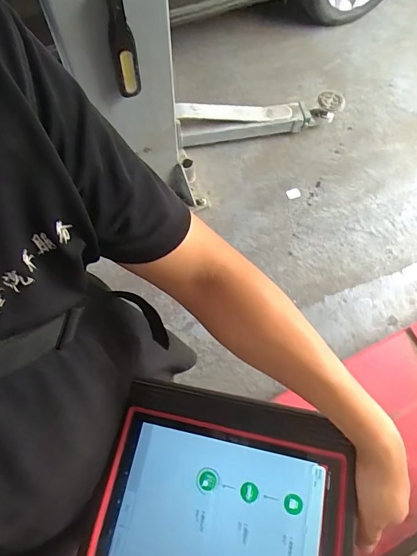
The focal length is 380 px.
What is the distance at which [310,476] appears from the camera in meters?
0.378

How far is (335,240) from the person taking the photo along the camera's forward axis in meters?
1.570

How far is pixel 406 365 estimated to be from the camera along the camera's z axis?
1255 mm

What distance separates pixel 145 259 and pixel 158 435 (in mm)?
235

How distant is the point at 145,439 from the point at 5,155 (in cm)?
34.1

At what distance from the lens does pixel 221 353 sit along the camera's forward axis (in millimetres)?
1392

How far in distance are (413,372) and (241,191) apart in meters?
0.967

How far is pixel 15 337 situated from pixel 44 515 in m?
0.221

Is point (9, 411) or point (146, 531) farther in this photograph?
point (146, 531)

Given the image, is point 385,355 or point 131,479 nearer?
point 131,479

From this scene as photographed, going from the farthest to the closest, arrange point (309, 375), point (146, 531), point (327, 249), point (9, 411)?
point (327, 249) > point (146, 531) > point (309, 375) > point (9, 411)

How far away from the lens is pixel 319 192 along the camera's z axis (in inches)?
64.91

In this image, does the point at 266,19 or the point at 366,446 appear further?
the point at 266,19

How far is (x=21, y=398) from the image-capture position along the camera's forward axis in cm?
27.8

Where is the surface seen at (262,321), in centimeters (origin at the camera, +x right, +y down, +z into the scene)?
(4.8, 3.9, 33.7)

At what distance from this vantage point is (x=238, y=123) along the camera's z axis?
1.598 metres

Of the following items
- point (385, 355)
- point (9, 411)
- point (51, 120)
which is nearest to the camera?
point (51, 120)

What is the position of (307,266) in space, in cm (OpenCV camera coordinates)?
(40.7, -4.6, 154.0)

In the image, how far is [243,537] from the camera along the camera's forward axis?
37.5 cm

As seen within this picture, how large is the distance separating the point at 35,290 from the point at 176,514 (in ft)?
0.956

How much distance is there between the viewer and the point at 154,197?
277 millimetres

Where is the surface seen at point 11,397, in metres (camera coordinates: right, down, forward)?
(-0.139, 0.084, 0.270)

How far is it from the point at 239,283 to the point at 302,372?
0.100 m
